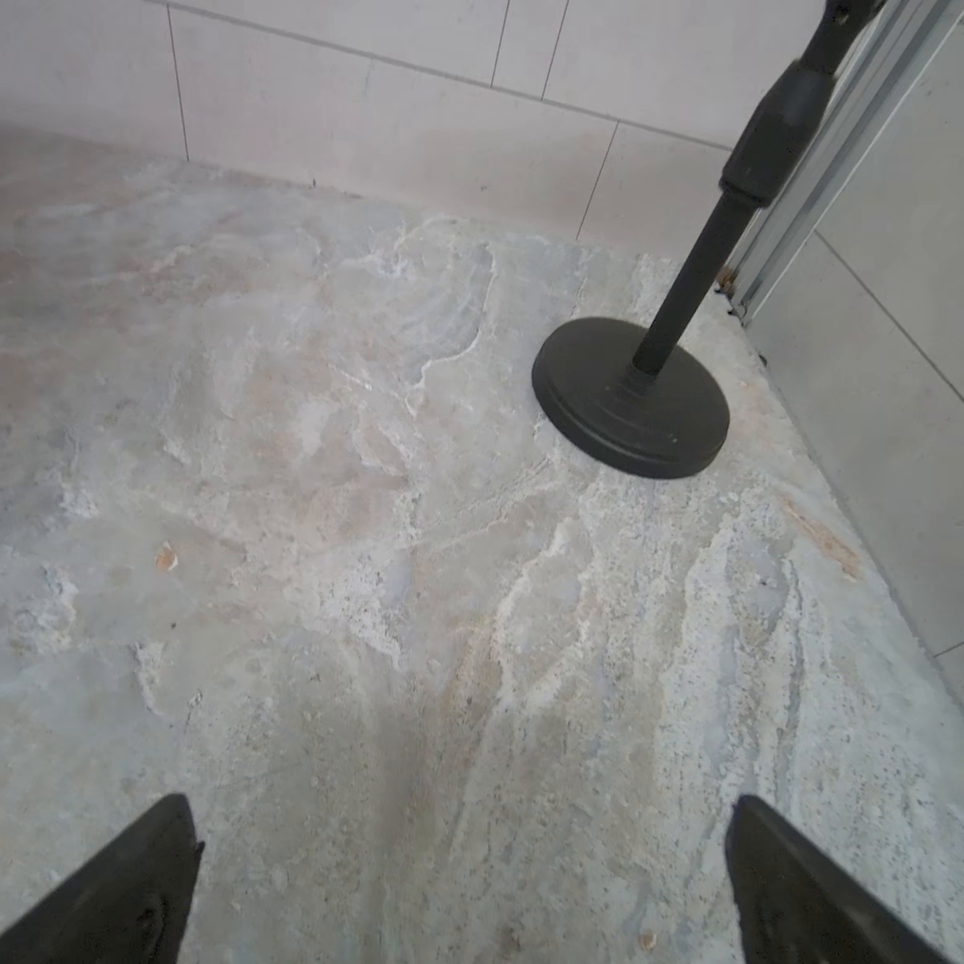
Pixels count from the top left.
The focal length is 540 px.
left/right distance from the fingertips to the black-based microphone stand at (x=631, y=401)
Should be 9.3 centimeters right.

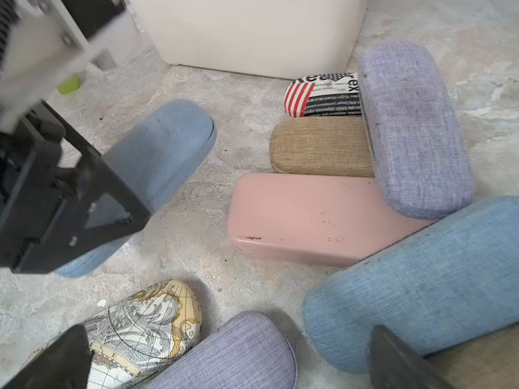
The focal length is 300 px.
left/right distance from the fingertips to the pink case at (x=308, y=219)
Should be 7.0 centimeters right.

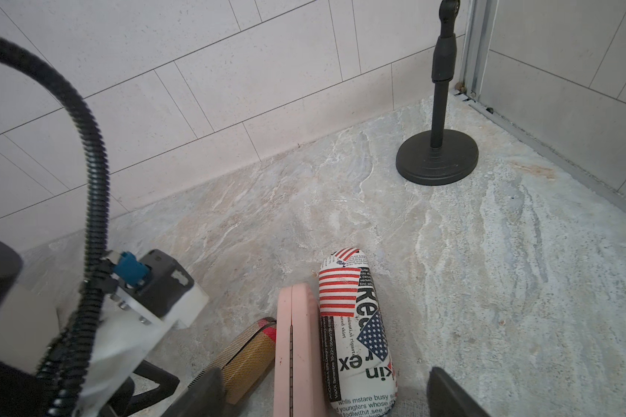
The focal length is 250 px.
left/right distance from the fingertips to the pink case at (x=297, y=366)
Should be 2.0 centimeters left.

